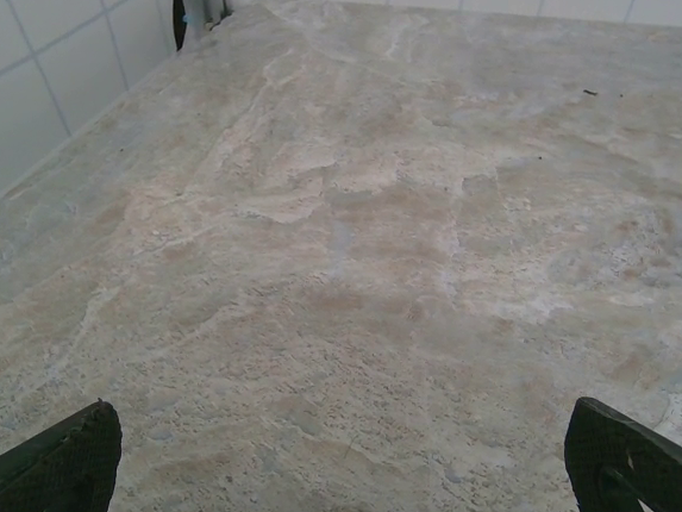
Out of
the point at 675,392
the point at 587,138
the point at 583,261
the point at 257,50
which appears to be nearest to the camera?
the point at 675,392

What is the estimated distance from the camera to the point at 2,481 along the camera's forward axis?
63 millimetres

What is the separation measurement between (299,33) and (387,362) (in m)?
0.34

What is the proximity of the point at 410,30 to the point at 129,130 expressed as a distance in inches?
10.17

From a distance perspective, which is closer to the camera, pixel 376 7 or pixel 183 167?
pixel 183 167

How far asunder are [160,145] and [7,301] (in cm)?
12.3

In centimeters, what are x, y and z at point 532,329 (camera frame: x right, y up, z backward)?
(7.3, -2.8, -17.7)

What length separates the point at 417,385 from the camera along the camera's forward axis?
0.16 metres

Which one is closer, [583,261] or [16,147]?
[583,261]

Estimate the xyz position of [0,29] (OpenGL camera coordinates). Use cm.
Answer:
(-20.9, 13.9, -28.4)

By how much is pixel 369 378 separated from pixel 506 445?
1.91 inches

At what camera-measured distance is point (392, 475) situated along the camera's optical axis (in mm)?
138

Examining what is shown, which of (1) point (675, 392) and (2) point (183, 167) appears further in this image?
(2) point (183, 167)

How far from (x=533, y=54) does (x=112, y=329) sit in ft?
1.19

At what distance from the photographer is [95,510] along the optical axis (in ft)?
0.28

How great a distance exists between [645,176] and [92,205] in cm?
28.9

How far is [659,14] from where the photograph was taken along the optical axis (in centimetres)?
43.5

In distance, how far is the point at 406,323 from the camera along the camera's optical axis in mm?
179

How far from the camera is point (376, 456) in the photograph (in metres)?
0.14

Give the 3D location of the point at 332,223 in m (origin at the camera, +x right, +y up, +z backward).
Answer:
(-0.004, 0.015, -0.222)

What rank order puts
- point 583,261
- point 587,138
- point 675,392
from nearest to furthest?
1. point 675,392
2. point 583,261
3. point 587,138

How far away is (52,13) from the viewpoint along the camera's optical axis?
0.32 meters

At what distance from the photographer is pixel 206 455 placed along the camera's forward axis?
142 mm
